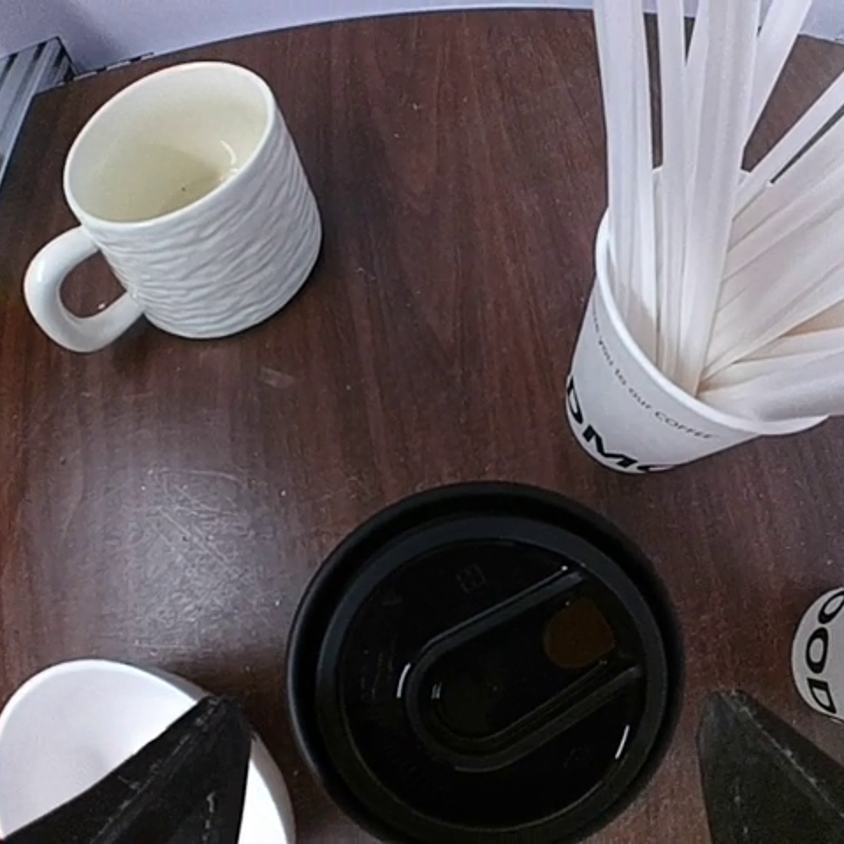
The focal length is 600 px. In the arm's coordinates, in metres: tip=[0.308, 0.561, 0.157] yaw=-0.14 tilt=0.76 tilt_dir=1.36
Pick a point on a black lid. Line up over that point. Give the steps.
Black lid: pixel (484, 658)
Spot straight below the gripper: (467, 721)
Gap right in the image ≈ 0.003 m
Gap up in the image ≈ 0.014 m
Image right, in the arm's axes = (cos(yaw), sin(yaw)) = (cos(-0.14), sin(-0.14)) = (0.990, -0.140)
Image up, in the arm's axes = (-sin(yaw), cos(yaw)) = (0.140, 0.990)
Move = gap right × image right + gap up × image up = 0.003 × (0.990, -0.140) + 0.014 × (0.140, 0.990) = (0.005, 0.013) m
Target = tip + move = (0.308, 0.561) + (0.005, 0.013) = (0.313, 0.574) m
Length of the move = √(0.005² + 0.013²) = 0.014 m
Lined up already (within 0.02 m)? 0.014 < 0.02, so yes
